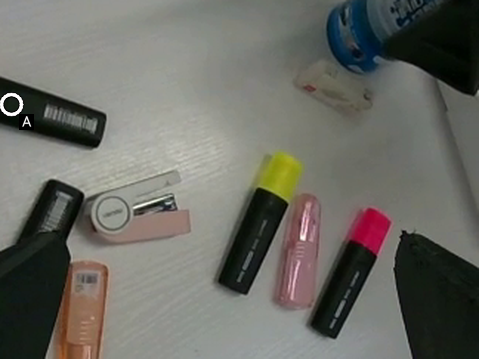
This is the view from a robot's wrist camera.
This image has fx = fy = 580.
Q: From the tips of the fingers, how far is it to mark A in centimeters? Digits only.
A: 23.8
